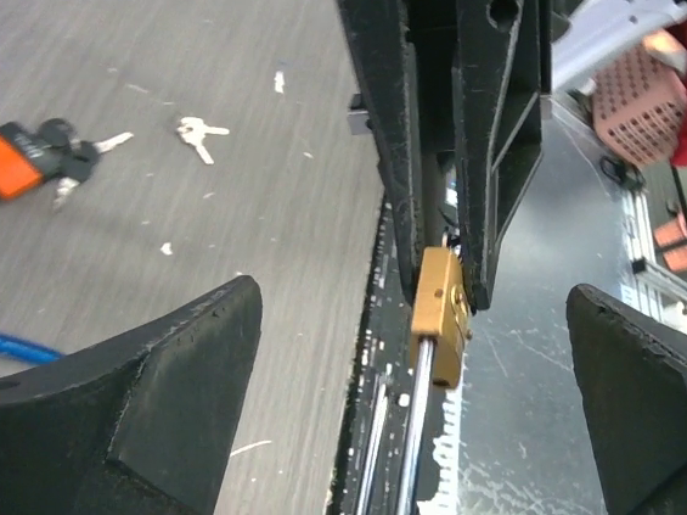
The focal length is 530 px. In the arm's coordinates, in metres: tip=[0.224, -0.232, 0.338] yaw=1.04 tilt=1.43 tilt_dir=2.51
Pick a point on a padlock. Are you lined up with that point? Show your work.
Padlock: pixel (12, 161)
Where the gripper would land, going straight down: (410, 291)
Gap right in the image ~ -0.139 m
Gap up in the image ~ 0.165 m
Image right, in the arm's axes = (cos(yaw), sin(yaw)) = (cos(1.04), sin(1.04)) = (0.506, 0.862)
Image up, in the arm's axes = (-sin(yaw), cos(yaw)) = (-0.862, 0.506)
Move = gap right * image right + gap up * image up = -0.139 * (0.506, 0.862) + 0.165 * (-0.862, 0.506) = (-0.213, -0.036) m
Goal = tip + move = (0.224, -0.232) + (-0.213, -0.036) = (0.011, -0.268) m
Distance to move = sqrt((-0.213)**2 + (-0.036)**2) = 0.216 m
Lined up (within 0.02 m)? 0.216 >= 0.02, so no
